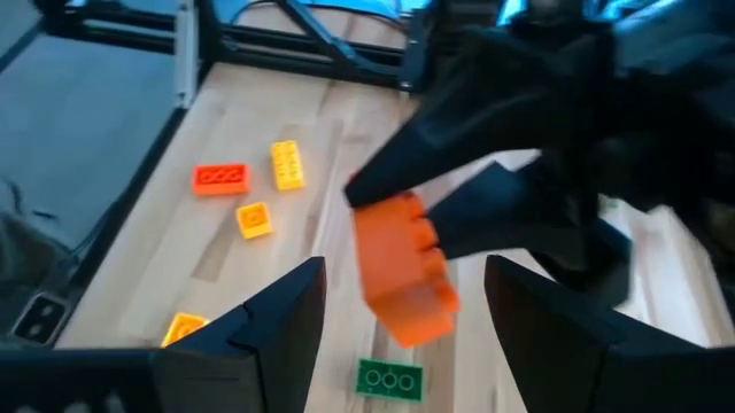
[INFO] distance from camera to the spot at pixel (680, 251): 47.1 centimetres
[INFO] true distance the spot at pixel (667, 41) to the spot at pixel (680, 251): 47.9 centimetres
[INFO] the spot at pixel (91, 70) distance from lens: 56.0 centimetres
